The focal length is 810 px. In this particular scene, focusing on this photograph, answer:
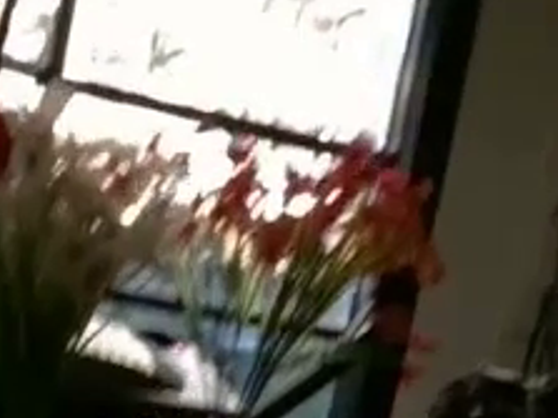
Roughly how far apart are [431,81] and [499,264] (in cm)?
313.0

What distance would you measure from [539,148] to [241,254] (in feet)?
10.925

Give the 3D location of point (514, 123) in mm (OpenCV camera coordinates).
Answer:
(1024, -361, 3757)

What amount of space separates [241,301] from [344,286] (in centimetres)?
9.3

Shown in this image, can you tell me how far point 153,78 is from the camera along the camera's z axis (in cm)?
368.8

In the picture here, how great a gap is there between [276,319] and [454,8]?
0.363 metres

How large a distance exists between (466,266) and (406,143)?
3.060m

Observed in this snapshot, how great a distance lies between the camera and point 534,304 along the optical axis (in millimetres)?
3859

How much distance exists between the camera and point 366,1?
402.0cm

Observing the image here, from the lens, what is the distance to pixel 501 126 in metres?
3.755

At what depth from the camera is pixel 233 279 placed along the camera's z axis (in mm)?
714

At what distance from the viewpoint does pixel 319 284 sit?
68.8 cm

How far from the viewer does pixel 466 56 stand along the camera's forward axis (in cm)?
85.1

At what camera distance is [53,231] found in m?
0.455

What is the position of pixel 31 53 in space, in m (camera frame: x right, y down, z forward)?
(-1.068, -0.659, 3.491)

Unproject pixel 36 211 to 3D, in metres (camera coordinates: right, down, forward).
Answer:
(-0.138, 0.002, 0.451)

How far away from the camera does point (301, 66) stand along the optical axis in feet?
12.902
